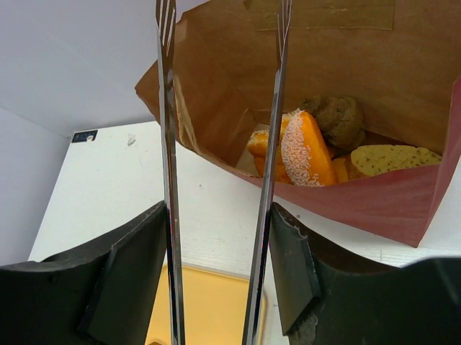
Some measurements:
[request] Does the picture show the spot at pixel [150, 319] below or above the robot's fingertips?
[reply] In the picture, the spot at pixel [150, 319] is below the robot's fingertips.
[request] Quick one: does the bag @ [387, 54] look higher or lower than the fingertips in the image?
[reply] The bag @ [387, 54] is higher in the image.
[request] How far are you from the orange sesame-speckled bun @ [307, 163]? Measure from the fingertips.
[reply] 8.2 inches, roughly.
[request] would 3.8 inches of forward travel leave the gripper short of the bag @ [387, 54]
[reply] yes
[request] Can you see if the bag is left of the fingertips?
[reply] no
